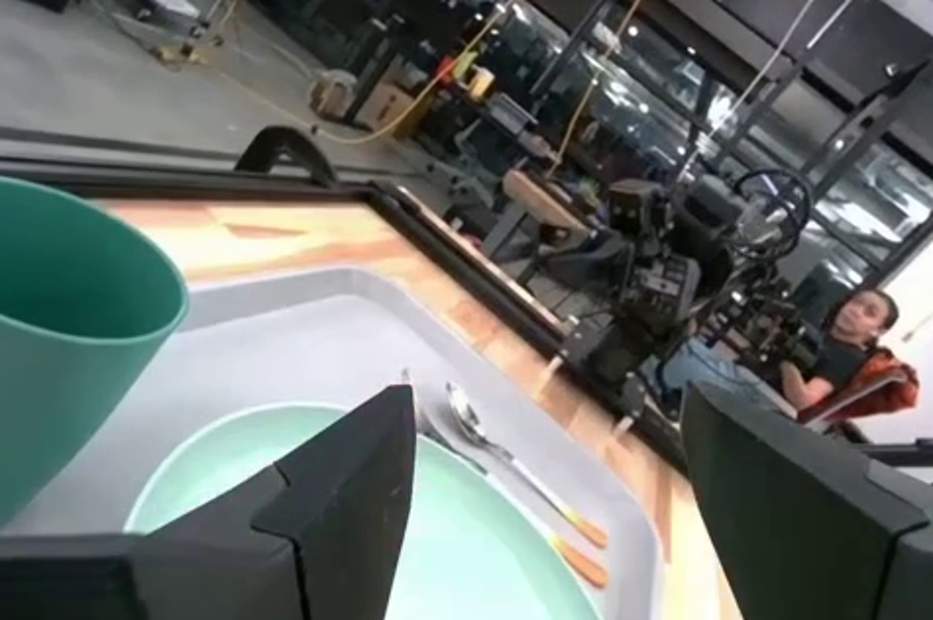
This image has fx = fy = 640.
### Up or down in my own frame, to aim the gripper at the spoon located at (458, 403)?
Down.

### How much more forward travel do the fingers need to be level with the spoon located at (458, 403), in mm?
341 millimetres.

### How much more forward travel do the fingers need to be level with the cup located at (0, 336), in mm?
54 millimetres.

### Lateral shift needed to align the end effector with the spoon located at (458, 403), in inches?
1.4 inches to the left.

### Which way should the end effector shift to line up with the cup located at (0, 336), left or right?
Left.

